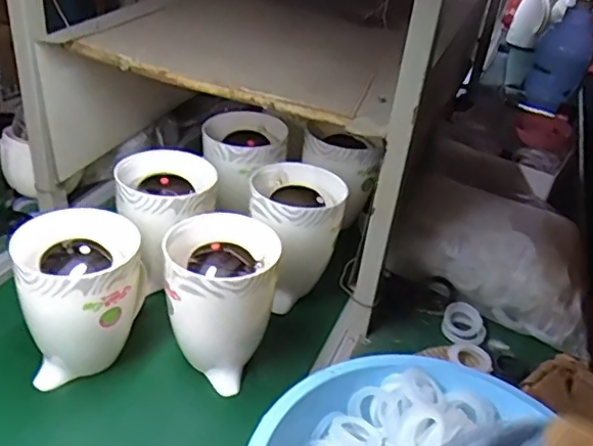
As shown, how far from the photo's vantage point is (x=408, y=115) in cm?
71.6

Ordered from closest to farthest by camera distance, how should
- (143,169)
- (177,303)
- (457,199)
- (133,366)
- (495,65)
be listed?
(177,303)
(133,366)
(143,169)
(457,199)
(495,65)

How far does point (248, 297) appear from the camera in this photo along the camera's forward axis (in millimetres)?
732

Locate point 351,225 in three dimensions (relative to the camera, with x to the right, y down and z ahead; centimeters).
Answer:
(10.6, 0.5, 116.1)

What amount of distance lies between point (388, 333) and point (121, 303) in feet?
1.34

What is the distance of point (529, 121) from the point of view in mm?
1365

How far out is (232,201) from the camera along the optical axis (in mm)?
1043

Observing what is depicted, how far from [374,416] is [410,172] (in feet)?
1.63

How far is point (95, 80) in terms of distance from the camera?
1.07 m

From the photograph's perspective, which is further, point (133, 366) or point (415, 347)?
point (415, 347)

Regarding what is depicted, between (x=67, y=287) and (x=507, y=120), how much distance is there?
3.470 feet

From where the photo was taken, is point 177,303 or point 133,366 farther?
point 133,366

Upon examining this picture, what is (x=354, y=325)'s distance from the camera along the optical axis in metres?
0.92

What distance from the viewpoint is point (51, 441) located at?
0.77 m

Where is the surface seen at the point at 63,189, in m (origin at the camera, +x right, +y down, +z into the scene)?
(-0.419, -0.060, 1.079)

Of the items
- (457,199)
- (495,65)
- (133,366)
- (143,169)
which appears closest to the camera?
(133,366)

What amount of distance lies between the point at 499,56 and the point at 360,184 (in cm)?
86.9

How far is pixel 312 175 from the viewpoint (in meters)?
0.99

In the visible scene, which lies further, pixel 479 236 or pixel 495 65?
pixel 495 65

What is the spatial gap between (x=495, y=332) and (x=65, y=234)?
0.66m

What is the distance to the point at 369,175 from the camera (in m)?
1.08

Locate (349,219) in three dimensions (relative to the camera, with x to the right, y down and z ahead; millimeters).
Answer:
(101, -7, 1148)

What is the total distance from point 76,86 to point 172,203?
0.33m
